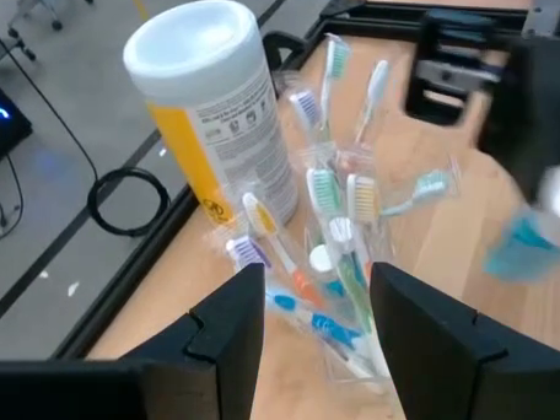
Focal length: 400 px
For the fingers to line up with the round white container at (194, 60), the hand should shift seven centimetres to the left.
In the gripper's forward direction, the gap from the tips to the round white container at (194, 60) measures nineteen centimetres.
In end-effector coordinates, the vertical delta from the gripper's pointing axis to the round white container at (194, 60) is six centimetres up.
